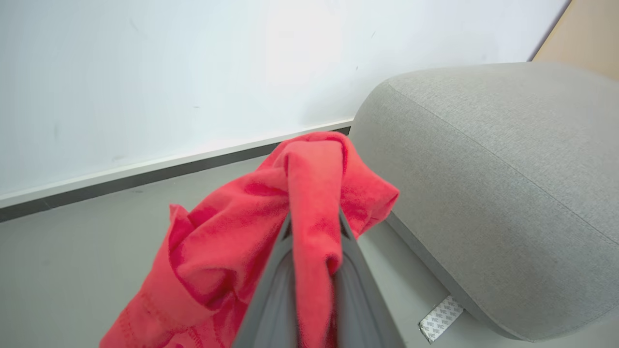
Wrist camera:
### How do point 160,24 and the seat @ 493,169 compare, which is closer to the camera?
seat @ 493,169

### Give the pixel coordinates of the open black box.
Not in this picture

